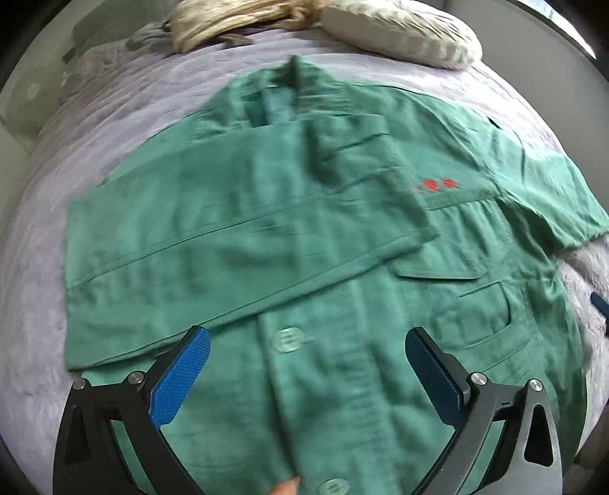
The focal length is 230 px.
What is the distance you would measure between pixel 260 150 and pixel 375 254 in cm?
12.8

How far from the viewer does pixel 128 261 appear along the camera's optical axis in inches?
5.88

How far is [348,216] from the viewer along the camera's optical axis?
0.522 ft

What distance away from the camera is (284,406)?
116 millimetres

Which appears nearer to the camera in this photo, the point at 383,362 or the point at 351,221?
the point at 383,362

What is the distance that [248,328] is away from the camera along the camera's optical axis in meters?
0.134

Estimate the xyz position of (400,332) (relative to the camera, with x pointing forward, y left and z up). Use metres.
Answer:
(0.130, -0.057, -0.044)

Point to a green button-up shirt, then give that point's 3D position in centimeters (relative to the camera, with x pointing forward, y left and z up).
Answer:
(304, 236), at (15.3, 0.1, 1.5)

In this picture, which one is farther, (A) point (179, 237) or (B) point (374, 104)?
(B) point (374, 104)

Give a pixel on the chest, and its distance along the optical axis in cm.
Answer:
[453, 219], 16.0 cm

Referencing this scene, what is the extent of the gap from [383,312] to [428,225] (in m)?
0.073

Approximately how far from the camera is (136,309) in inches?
5.37

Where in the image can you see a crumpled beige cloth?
(236, 19)

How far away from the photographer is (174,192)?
0.170 metres

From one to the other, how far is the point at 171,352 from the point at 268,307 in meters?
0.068

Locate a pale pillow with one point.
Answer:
(400, 30)

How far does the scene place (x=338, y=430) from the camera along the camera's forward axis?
0.108m

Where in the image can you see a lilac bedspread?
[57, 213]

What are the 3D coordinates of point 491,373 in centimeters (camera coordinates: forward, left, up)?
(11.1, -13.0, -8.0)

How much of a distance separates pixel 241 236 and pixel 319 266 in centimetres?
5.6

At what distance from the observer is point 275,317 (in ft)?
0.445

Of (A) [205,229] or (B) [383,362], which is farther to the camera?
(A) [205,229]
